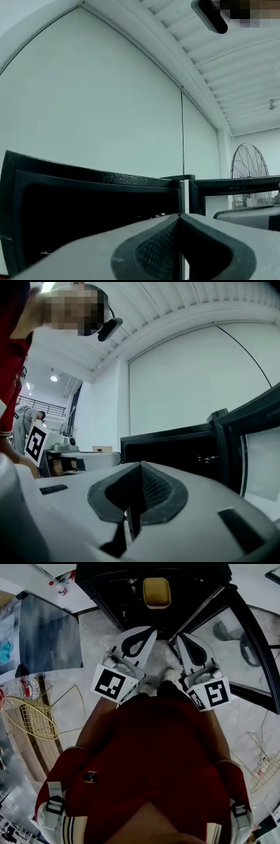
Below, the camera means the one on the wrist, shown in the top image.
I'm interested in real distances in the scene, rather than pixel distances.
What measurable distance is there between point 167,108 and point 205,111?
1351 millimetres

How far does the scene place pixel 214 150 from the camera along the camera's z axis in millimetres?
2342

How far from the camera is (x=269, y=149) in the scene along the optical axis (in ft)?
6.524

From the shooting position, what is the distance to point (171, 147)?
1339mm

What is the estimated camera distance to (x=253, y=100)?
6.192 ft

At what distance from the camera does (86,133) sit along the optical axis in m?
0.829

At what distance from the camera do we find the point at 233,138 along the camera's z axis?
293.8 centimetres

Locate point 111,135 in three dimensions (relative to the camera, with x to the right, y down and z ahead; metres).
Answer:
(-0.217, -0.040, 0.933)

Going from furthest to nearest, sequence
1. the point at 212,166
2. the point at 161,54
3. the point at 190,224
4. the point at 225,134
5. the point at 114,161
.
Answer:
the point at 225,134, the point at 212,166, the point at 161,54, the point at 114,161, the point at 190,224

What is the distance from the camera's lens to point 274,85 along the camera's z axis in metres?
1.352

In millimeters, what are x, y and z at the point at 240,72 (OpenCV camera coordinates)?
(1698, -1341, 1563)

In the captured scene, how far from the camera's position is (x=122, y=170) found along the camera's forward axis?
904mm

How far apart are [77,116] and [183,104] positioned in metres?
1.553

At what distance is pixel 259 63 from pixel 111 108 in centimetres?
247.0

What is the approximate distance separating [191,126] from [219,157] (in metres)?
1.433

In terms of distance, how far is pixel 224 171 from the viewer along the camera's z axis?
7.540ft

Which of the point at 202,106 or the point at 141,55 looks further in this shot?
the point at 202,106

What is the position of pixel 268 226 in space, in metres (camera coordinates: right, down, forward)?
(0.121, 0.085, 0.053)

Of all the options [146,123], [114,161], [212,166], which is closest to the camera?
[114,161]

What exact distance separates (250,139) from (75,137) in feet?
12.989

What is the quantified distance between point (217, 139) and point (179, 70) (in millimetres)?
2046

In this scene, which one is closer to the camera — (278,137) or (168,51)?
(168,51)

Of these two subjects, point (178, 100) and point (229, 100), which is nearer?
point (178, 100)
